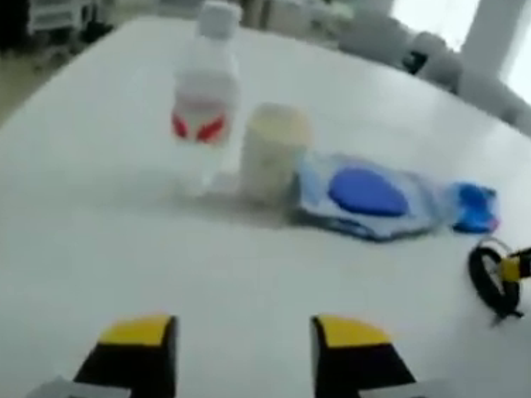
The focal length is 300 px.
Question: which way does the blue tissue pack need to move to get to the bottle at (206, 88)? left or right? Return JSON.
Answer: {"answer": "left"}

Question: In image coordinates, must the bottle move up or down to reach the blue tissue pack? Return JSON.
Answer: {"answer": "down"}

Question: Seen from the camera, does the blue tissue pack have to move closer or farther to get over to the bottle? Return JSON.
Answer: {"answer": "closer"}

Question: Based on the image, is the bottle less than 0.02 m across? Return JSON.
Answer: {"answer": false}

